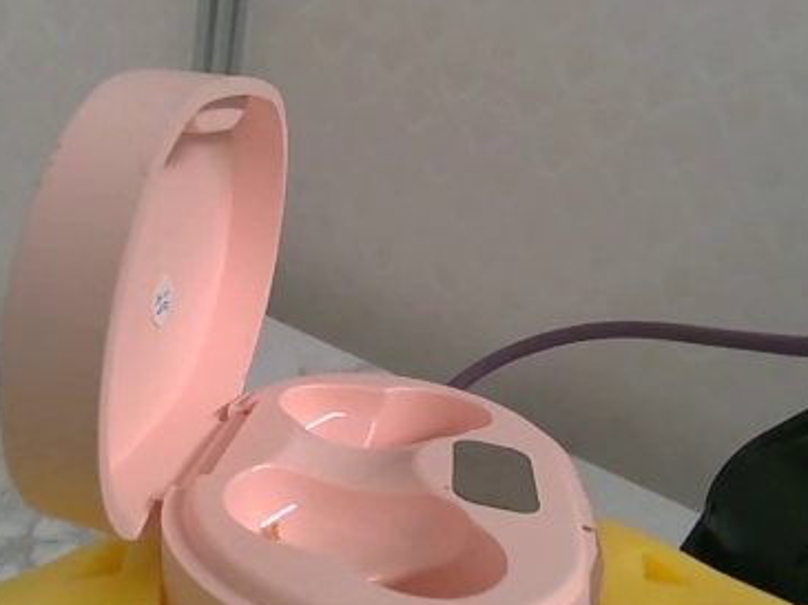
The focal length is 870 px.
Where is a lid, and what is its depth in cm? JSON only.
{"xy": [122, 282], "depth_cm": 6.1}
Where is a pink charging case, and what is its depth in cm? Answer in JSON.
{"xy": [379, 541], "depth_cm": 7.9}
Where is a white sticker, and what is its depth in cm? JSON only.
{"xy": [162, 304], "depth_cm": 9.2}
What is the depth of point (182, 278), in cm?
9.7
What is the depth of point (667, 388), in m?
0.760
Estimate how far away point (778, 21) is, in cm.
63.0
